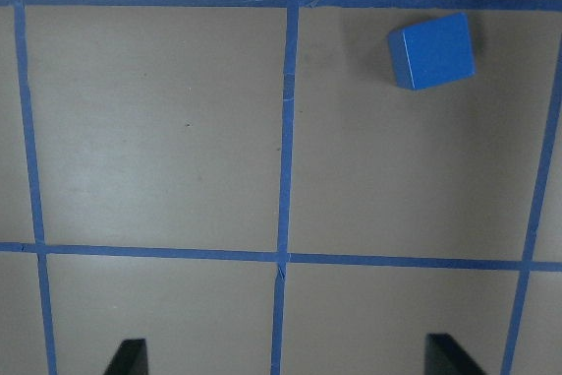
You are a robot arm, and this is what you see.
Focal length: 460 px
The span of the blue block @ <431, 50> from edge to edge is 62 mm.
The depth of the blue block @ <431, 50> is 353 mm.
